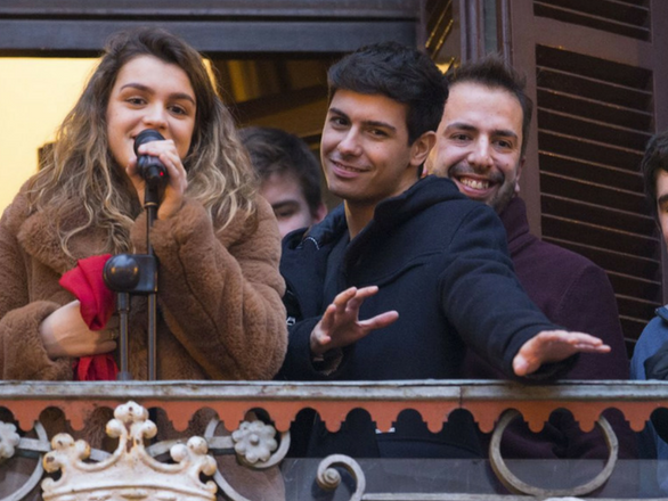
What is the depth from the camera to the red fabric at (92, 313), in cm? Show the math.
Edges: (83, 258), (98, 380)
Actual size across the view ≈ 30.7 cm
Apparent size = sqrt((98 - 83)^2 + (380 - 258)^2) = 123 px
Focal length ≈ 3750 px
Depth = focal length * actual size / apparent size = 3750 * 30.7 / 123 = 936.0 cm
